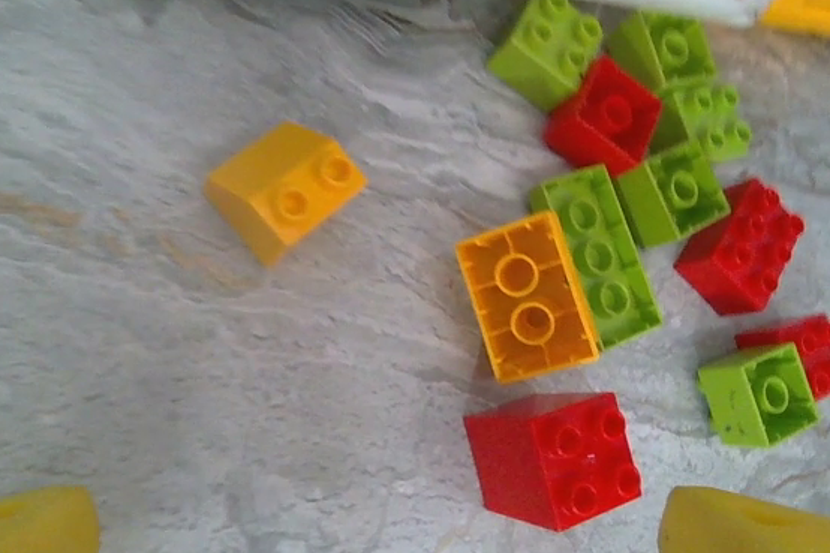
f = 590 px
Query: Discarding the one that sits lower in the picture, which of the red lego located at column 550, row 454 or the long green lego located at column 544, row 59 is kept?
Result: the long green lego
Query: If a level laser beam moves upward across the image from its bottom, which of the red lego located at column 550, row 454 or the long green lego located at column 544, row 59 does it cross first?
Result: the red lego
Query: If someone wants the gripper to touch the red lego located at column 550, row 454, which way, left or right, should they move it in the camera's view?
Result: right
